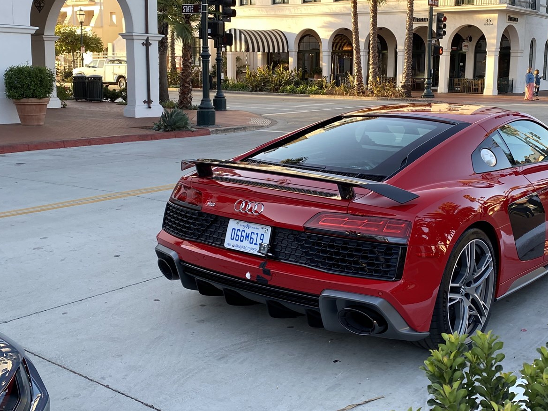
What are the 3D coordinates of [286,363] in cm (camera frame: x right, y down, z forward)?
(8, 92, 405)

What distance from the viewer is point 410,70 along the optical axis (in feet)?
125

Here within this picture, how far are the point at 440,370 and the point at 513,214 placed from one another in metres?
2.59

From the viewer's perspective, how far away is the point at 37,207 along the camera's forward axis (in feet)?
28.0

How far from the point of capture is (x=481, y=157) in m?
4.52

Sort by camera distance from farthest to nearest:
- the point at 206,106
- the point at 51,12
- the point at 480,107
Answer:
the point at 51,12, the point at 206,106, the point at 480,107

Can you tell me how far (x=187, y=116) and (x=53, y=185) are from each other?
28.7 ft

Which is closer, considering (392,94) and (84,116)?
(84,116)

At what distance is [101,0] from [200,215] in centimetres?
6709

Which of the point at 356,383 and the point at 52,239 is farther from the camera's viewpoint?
the point at 52,239

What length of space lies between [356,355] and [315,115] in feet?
67.3

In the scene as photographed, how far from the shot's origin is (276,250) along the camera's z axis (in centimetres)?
396

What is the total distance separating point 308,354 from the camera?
4202mm

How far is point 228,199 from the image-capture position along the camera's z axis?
4.22 m

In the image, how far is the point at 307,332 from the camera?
14.9ft

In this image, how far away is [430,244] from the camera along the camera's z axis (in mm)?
3699

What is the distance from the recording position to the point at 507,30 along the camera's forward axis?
40.9m

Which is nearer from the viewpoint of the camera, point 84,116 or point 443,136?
point 443,136

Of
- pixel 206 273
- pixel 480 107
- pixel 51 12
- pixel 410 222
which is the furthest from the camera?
pixel 51 12

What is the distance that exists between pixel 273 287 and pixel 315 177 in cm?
69

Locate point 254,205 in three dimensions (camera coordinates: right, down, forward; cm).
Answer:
(-11, 0, 406)

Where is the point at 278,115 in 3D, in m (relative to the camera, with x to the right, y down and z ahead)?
(0.17, -3.24, 24.61)

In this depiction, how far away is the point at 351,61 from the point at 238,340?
44376mm
